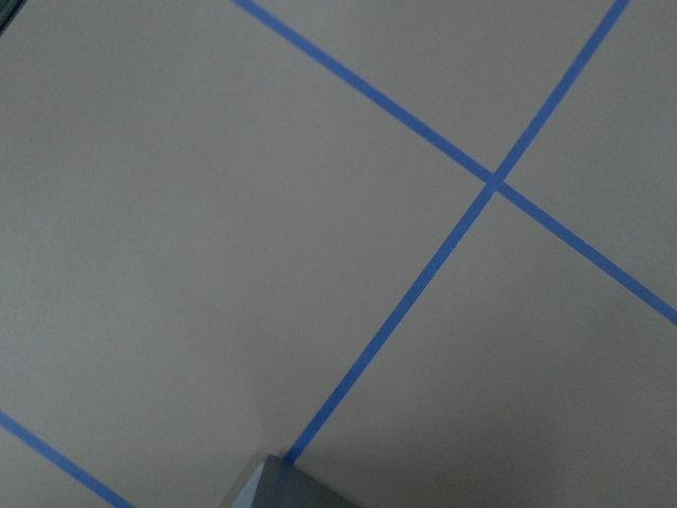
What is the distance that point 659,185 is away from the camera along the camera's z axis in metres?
0.411

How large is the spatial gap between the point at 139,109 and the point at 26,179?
0.108 meters

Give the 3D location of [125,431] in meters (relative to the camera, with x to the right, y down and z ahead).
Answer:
(-0.176, 0.145, 0.406)

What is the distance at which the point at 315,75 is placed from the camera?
0.405 m

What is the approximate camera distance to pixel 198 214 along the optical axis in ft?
1.329

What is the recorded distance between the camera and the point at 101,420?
1.330 ft

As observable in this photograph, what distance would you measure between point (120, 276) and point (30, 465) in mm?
174

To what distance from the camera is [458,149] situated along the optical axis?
408mm

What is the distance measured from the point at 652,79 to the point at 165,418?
49.4 centimetres

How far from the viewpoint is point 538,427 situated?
0.413 meters

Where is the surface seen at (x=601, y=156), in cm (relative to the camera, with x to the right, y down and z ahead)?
(22.0, -8.4, 41.0)

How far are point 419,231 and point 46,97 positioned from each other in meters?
0.327

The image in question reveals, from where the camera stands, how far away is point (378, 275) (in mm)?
408

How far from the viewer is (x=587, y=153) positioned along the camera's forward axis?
40.9cm

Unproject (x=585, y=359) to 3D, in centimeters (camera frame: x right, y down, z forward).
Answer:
(20.8, 8.7, 41.2)

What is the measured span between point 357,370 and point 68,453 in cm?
24.9

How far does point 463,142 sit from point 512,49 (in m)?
0.087

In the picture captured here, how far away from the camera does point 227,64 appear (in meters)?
0.404
